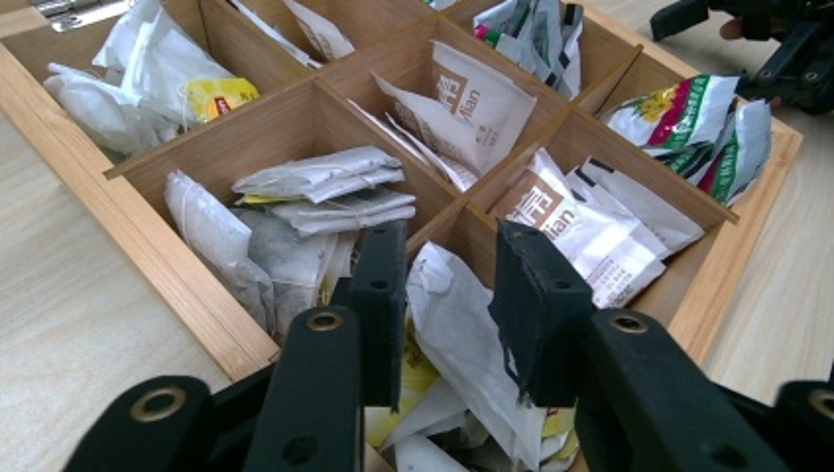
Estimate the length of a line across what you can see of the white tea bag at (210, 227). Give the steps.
True size ≈ 4.7 cm
Endpoints: (167, 178), (272, 298)
Apparent size = √((272 − 167)² + (298 − 178)²) = 159 px
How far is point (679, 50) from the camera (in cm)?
36.1
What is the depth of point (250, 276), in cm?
12.0
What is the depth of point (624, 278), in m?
0.165
